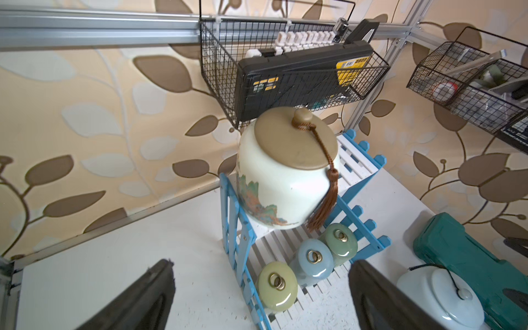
### How wide should I open the fingers to get around the sage green canister at [338, 237]? Answer in cm.
6.9 cm.

### Which is closer to the camera if you compare the sage green canister at [338, 237] and the green case at [444, 245]?
The sage green canister.

